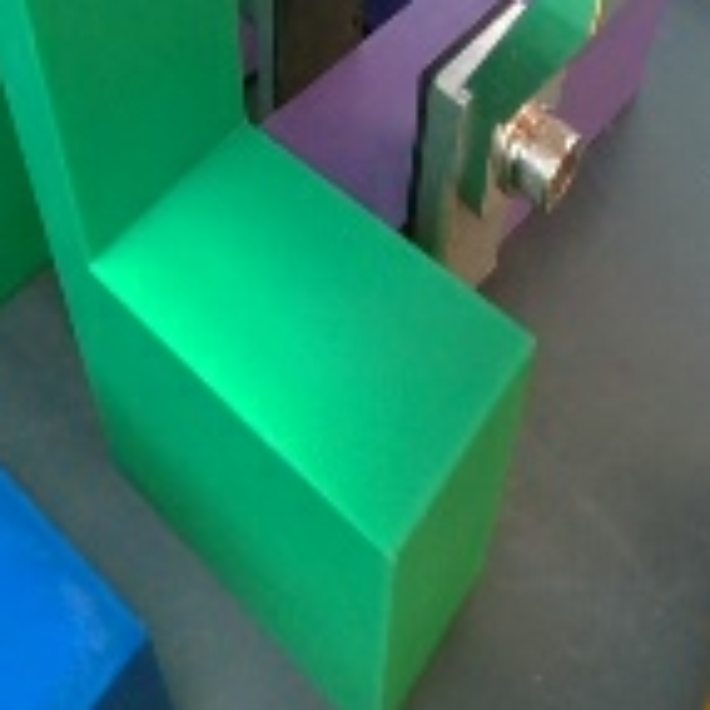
At what distance from the camera does the point at (62, 623) appear? I need it in cm. Format: JSON Answer: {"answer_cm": 9.3}
What is the direct line distance between the point at (479, 315) and the point at (280, 335)? I need it in cm. Format: JSON Answer: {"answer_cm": 2.5}
How far is the point at (62, 623) located from the point at (444, 538)? I need it in cm. Format: JSON Answer: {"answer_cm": 4.8}
Is the camera closer to the point at (57, 260) than to the point at (47, 27)? Format: JSON Answer: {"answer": false}
Of the point at (494, 568) and the point at (280, 335), which has the smaller depth? Format: JSON Answer: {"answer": "point at (280, 335)"}
What's the distance to the point at (444, 538) from the camera position? I need it in cm. Format: JSON Answer: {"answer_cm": 9.9}
Please tell me the depth of the point at (479, 315) as seen from the camera. I need it in cm. Format: JSON Answer: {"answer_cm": 9.9}
